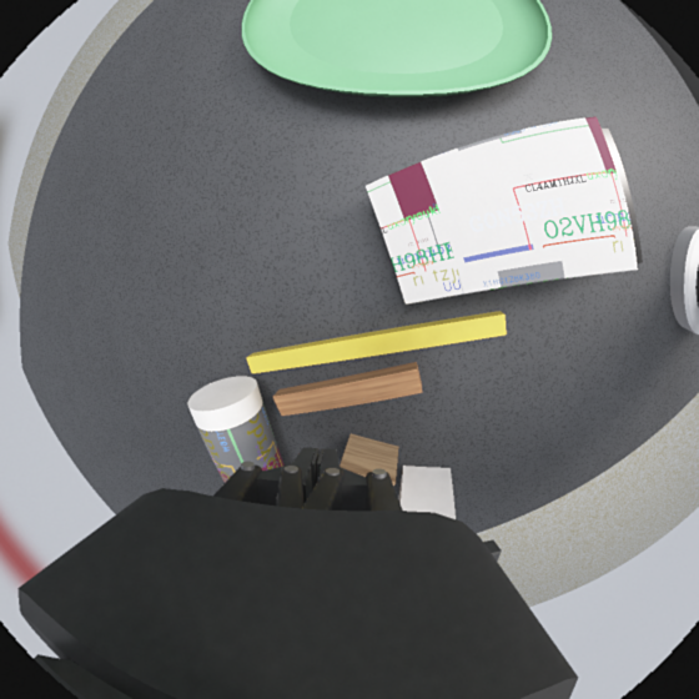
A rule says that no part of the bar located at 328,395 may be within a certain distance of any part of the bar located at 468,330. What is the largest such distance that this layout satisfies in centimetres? approx. 1.2 cm
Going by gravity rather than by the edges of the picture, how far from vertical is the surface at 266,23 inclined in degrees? approx. 63°
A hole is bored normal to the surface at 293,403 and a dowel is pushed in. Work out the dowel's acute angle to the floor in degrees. approx. 90°
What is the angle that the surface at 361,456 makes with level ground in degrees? approx. 90°
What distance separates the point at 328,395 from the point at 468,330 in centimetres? approx. 9.7 cm
